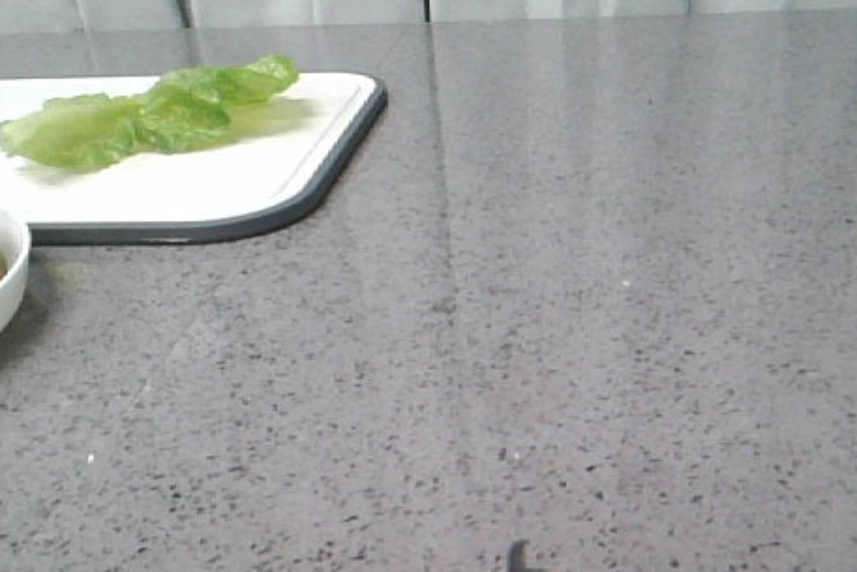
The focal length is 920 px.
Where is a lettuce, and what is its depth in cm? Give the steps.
Pixel: (145, 117)
Edges: (0, 148), (283, 91)
Size in pixels = sqrt((283 - 0)**2 + (148 - 91)**2) = 289 px
True size ~ 13.8 cm
Distance from the camera = focal length * true size / size in pixels = 920 * 13.8 / 289 = 43.9 cm
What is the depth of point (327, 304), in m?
0.325
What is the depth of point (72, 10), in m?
0.758
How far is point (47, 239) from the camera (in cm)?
38.0
